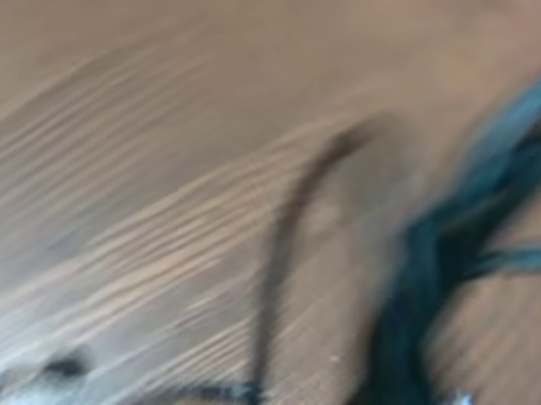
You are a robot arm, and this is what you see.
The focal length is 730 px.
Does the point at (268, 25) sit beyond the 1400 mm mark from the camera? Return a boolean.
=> false
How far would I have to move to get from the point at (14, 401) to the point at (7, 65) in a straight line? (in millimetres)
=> 238 mm
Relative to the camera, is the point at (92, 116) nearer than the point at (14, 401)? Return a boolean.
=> false
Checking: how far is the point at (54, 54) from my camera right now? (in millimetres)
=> 500 mm
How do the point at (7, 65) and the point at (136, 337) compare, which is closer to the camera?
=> the point at (136, 337)
